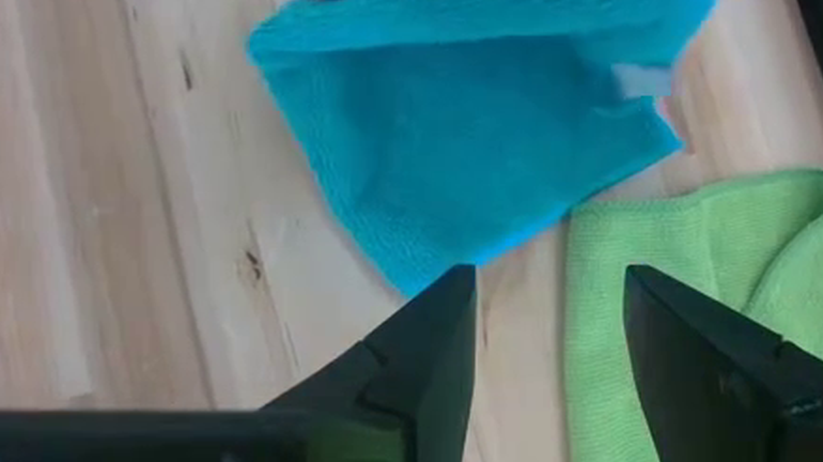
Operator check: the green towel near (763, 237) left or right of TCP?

Aligning the TCP with the green towel requires a shift to the right.

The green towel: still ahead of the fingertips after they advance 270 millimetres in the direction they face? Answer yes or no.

no

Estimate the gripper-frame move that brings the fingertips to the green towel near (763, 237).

The hand-frame displacement from the fingertips to the green towel near (763, 237) is 119 millimetres to the right, 72 millimetres down and 168 millimetres forward.

